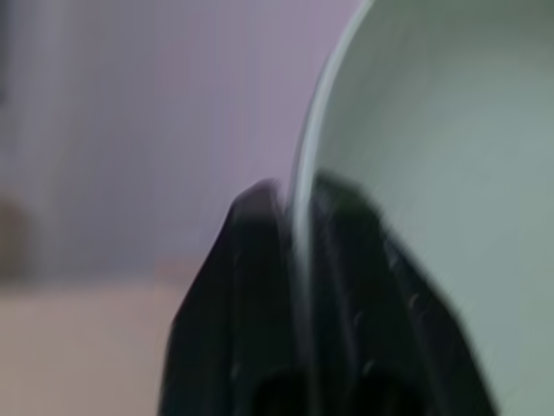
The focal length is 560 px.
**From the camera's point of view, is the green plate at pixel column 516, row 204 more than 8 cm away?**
yes

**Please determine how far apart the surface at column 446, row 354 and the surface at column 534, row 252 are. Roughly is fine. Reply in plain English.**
Close to 9 cm.

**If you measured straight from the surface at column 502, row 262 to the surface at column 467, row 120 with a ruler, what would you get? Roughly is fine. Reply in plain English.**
Estimated: 3 cm.

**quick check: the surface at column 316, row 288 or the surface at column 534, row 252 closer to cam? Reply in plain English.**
Should be the surface at column 316, row 288.

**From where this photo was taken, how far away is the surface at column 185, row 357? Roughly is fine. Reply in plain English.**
I'd estimate 6 cm.

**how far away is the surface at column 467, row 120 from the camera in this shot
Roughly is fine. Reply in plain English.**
About 14 cm.

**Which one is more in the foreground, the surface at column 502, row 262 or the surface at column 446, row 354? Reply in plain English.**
Should be the surface at column 446, row 354.

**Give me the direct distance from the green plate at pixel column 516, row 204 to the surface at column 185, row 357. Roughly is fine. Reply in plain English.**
About 10 cm, straight-line.

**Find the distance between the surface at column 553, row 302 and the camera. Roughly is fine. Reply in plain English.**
Depth: 14 cm.

